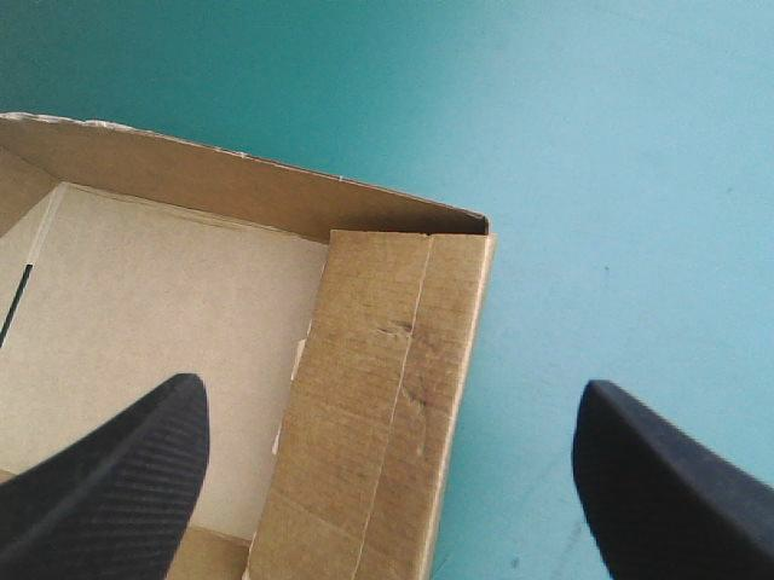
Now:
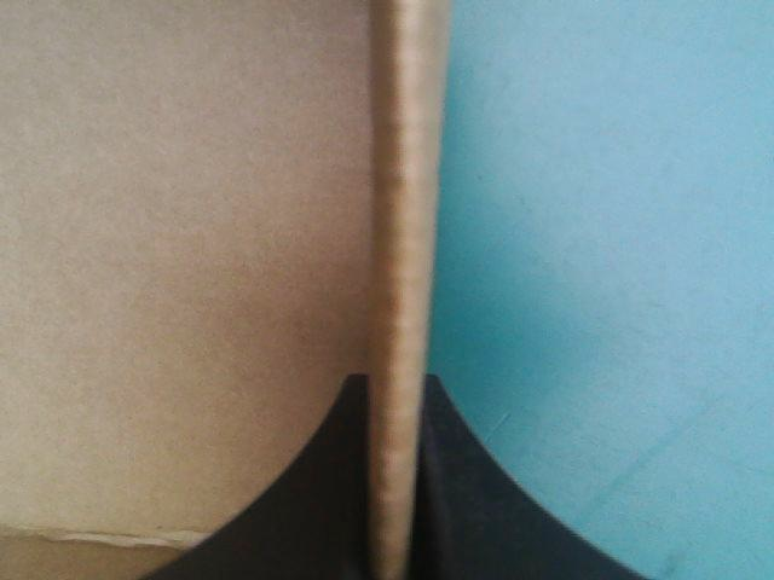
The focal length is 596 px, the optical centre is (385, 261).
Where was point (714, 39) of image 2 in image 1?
[574, 221]
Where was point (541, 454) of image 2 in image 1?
[501, 460]
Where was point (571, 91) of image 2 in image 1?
[502, 246]
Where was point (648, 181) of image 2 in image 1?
[548, 294]
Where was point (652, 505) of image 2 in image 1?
[570, 490]
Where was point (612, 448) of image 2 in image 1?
[543, 454]
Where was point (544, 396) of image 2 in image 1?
[500, 422]
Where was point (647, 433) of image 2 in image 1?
[562, 442]
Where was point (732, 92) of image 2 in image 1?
[586, 247]
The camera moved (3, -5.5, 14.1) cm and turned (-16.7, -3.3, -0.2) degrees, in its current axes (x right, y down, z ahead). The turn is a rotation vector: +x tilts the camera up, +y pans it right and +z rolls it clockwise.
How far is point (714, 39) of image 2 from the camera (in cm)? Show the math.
In image 1: (574, 221)
Lens distortion: small
Without the rotation = (574, 221) rotated by (16.7, 3.3, 0.2) degrees = (627, 36)
Parallax in x = 627 - 714 = -87 px
Pixels from centre = 627 - 385 = 242 px
Depth = (focal length * move right - pixels from centre * move ahead) / parallax = (596 * 3 - 242 * 14.1) / (-87) = (1788 - 3412.2) / (-87) = -1624.2 / (-87) = 18.7 cm
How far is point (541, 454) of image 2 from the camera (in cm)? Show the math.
In image 1: (501, 460)
Lens distortion: small
Without the rotation = (501, 460) rotated by (16.7, 3.3, 0.2) degrees = (530, 281)
Parallax in y = 281 - 454 = -173 px
Pixels from centre = 281 - 261 = 20 px
Depth = (focal length * move down - pixels from centre * move ahead) / parallax = (596 * (-5.5) - 20 * 14.1) / (-173) = (-3278 - 282) / (-173) = -3560 / (-173) = 20.6 cm
